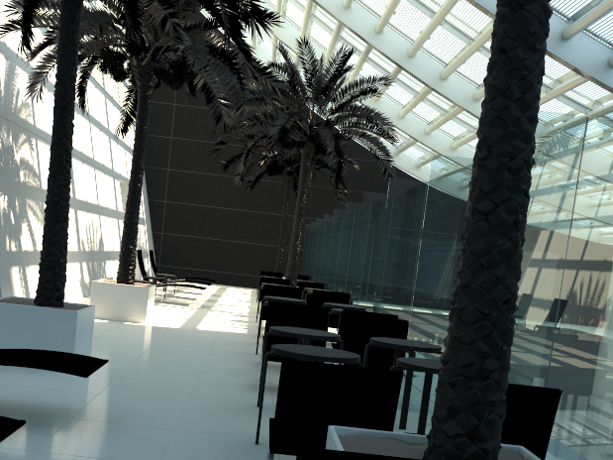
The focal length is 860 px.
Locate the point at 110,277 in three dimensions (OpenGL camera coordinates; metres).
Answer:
(-5.28, -1.26, -23.12)

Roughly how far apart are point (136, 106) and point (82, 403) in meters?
10.5

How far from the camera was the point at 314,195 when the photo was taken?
34.3 meters

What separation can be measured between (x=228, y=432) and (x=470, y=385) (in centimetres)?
344

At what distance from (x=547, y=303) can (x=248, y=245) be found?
28202 mm

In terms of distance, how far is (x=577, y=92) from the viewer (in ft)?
62.3

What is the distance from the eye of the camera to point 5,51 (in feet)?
50.8

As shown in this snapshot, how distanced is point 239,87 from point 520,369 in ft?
31.5

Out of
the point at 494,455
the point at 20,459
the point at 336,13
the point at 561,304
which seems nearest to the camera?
the point at 494,455

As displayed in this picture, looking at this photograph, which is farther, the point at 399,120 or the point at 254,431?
the point at 399,120

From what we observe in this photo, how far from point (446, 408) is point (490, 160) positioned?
1.10 m

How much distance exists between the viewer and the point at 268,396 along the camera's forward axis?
28.9ft

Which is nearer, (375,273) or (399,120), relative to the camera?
(375,273)

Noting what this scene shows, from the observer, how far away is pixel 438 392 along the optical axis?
3894mm

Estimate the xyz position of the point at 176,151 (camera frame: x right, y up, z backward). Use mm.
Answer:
(-5041, 2997, -34061)

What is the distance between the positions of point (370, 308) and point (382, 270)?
294cm

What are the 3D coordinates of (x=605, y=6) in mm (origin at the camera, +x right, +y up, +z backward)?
(4502, 3311, -13937)

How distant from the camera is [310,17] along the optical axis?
24846mm

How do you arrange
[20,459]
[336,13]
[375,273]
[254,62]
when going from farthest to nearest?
[336,13]
[375,273]
[254,62]
[20,459]

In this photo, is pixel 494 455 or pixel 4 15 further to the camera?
pixel 4 15

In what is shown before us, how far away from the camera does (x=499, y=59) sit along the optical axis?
3.90m

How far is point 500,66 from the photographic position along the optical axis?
3.90 m

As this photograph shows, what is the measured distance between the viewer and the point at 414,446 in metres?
4.10
